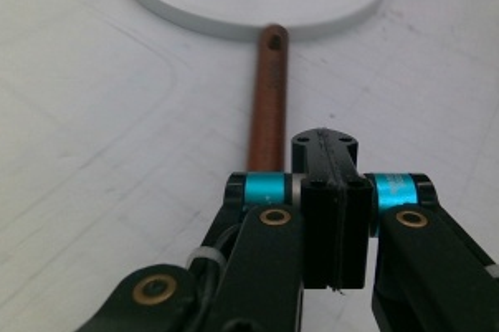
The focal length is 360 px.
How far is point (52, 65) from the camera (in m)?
0.20
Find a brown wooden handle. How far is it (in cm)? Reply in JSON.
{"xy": [266, 101], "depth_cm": 17.9}
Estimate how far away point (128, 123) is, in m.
0.18
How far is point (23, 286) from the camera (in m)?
0.13
